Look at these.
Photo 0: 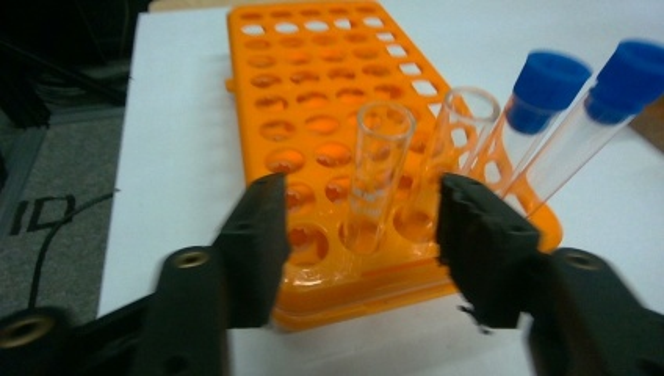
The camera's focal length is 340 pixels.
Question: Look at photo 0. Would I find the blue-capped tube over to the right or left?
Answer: right

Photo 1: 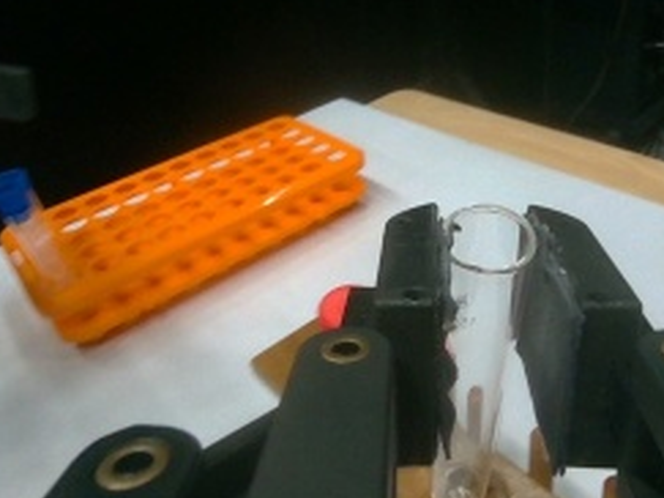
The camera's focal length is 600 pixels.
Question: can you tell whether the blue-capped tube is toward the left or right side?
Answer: left

